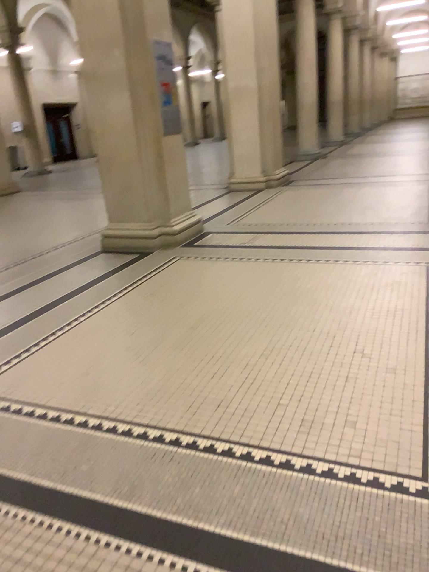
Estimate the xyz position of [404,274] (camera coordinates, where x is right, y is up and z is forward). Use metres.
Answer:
(1.49, 0.04, 3.67)

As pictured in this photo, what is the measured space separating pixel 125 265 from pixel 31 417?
8.15 ft

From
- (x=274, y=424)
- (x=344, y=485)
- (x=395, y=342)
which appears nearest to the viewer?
(x=344, y=485)

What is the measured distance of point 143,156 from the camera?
16.2 ft

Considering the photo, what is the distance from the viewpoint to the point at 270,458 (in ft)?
6.08

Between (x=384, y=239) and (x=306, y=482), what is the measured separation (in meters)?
3.38

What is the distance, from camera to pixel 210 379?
97.1 inches

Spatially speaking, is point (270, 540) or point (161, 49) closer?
point (270, 540)

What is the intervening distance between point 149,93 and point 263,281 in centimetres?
238

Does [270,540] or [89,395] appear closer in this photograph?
[270,540]

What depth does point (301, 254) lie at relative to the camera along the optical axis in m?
4.48

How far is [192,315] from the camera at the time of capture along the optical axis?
3320 mm

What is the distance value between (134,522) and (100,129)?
4.11 meters

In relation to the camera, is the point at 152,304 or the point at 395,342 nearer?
the point at 395,342

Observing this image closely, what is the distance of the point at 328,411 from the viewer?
210 centimetres

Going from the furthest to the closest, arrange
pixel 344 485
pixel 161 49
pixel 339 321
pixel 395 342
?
pixel 161 49
pixel 339 321
pixel 395 342
pixel 344 485

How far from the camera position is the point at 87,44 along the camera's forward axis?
4617 millimetres

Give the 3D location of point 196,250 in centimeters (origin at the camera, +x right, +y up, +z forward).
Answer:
(-18, 31, 491)

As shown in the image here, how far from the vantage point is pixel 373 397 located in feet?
7.10

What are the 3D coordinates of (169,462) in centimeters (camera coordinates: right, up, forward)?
(-17, -73, 189)

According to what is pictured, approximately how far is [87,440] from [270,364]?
1.02m

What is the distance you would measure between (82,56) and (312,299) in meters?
3.38

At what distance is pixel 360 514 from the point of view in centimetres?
155
